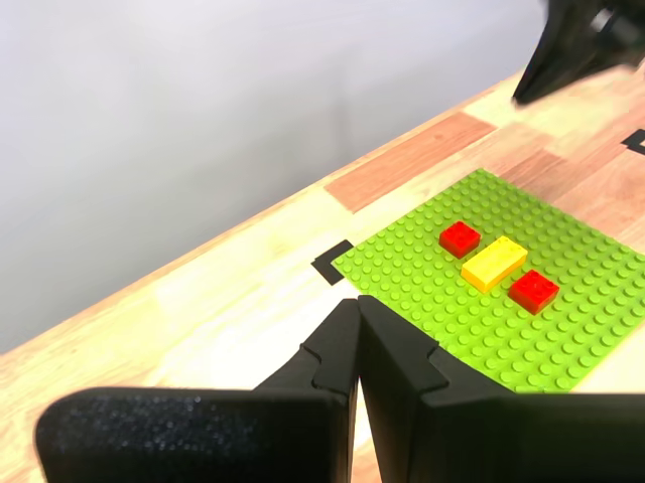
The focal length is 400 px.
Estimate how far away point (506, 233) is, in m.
0.464
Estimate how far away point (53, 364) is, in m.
0.440
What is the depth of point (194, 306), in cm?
46.5
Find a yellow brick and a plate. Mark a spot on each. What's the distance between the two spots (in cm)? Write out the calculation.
Yellow brick: at (495, 265), depth ≈ 41.4 cm
Plate: at (564, 332), depth ≈ 37.2 cm
Offset in the image plane ≈ 7.8 cm
Depth offset = 41.4 − 37.2 = 4.2 cm
Total distance = √(offset in the image plane² + depth offset²) = √(7.8² + 4.2²) = 8.9 cm
